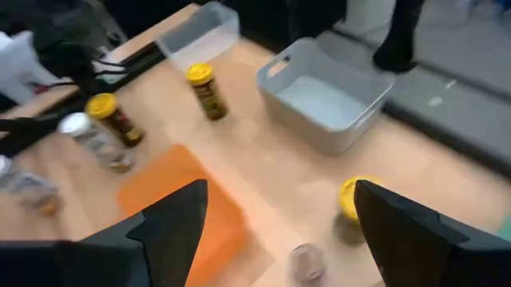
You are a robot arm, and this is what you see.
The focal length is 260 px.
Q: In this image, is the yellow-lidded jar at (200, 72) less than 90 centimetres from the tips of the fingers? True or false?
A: true
